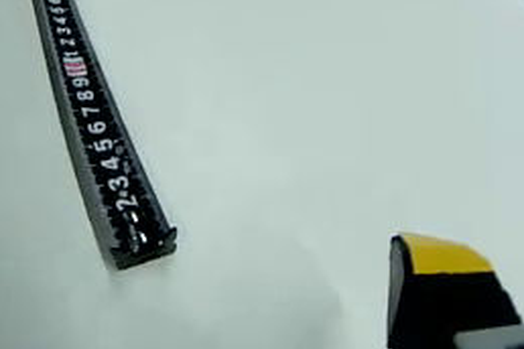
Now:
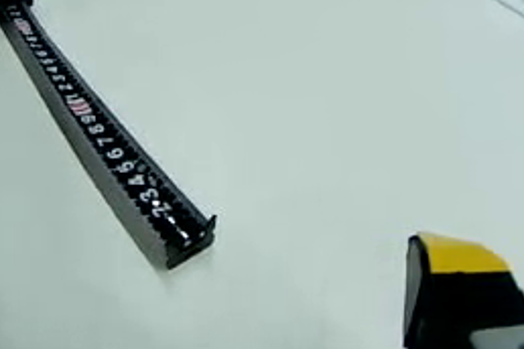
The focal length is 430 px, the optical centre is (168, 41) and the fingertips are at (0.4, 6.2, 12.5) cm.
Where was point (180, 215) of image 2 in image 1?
[145, 214]
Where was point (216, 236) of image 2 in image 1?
[177, 246]
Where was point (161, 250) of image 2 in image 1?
[113, 250]
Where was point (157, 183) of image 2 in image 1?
[130, 171]
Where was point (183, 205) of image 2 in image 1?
[150, 204]
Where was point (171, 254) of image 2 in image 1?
[122, 257]
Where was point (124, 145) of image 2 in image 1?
[109, 119]
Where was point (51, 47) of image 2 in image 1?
out of view
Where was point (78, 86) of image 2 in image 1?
[81, 43]
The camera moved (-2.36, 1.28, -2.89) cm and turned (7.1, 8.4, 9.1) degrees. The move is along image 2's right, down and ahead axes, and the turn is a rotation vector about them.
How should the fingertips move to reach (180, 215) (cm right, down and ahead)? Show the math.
Match in image 1: (145, 214)
Lens distortion: small
Without the rotation = (145, 214) rotated by (-7.1, -8.4, -9.1) degrees = (112, 289)
Parallax in y = 289 - 215 = 74 px
Pixels from centre = 289 - 41 = 248 px
Depth = (focal length * move down - pixels from centre * move ahead) / parallax = (430 * 1.28 - 248 * (-2.89)) / 74 = (550.4 - (-716.72)) / 74 = 1267.12 / 74 = 17.1 cm
Right of the camera ≈ 0.5 cm
Down from the camera ≈ 7.4 cm
From the fingertips = (right, down, depth) - fingertips = (0.5, 7.4, 17.1) - (0.4, 6.2, 12.5) = (0.1, 1.2, 4.6) cm
Between the fingers? no
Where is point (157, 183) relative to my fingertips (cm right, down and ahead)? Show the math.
Match in image 1: (130, 171)
Lens distortion: small
Without the rotation = (130, 171) rotated by (-7.1, -8.4, -9.1) degrees = (89, 245)
Parallax in x = 89 - 157 = -68 px
Pixels from centre = 89 - 168 = -79 px
Depth = (focal length * move right - pixels from centre * move ahead) / parallax = (430 * (-2.36) - (-79) * (-2.89)) / (-68) = (-1014.8 - 228.31) / (-68) = -1243.11 / (-68) = 18.3 cm
Right of the camera ≈ -0.5 cm
Down from the camera ≈ 6.2 cm
From the fingertips = (right, down, depth) - fingertips = (-0.5, 6.2, 18.3) - (0.4, 6.2, 12.5) = (-0.9, 0.0, 5.8) cm
Between the fingers? no
